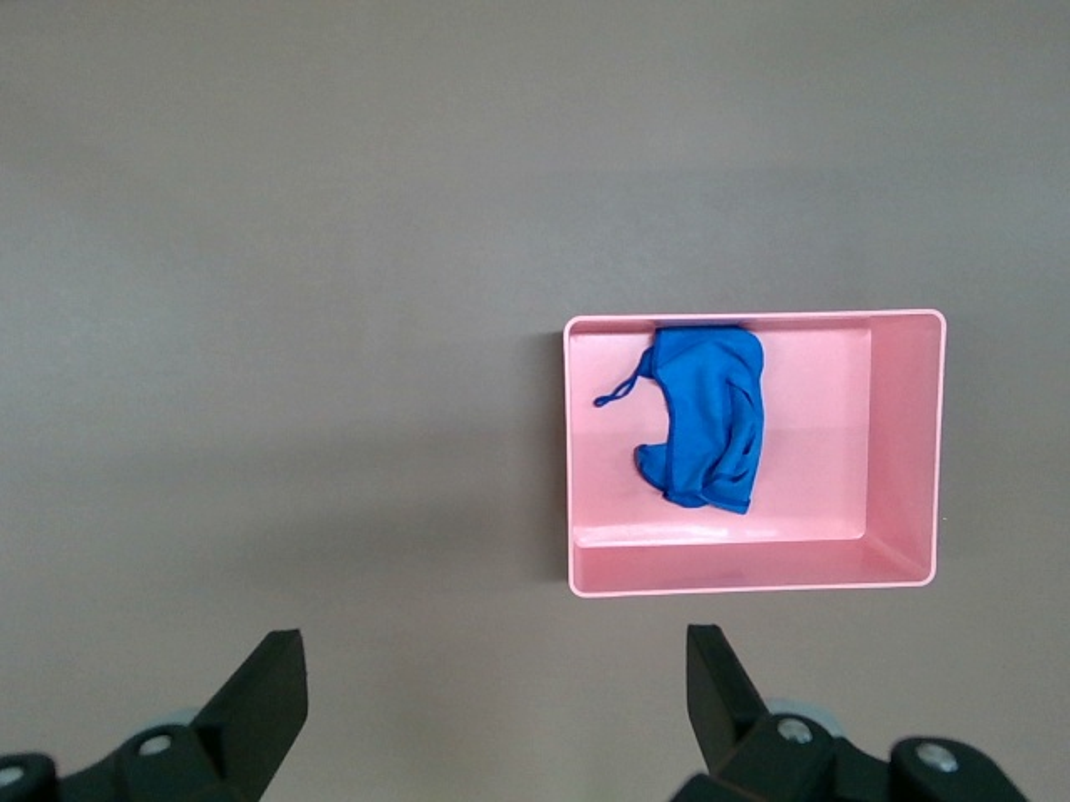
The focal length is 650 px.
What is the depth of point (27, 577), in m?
0.661
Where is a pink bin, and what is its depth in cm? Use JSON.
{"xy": [841, 517], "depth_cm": 66.3}
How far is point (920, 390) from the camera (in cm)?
58.5
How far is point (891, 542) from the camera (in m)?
0.628
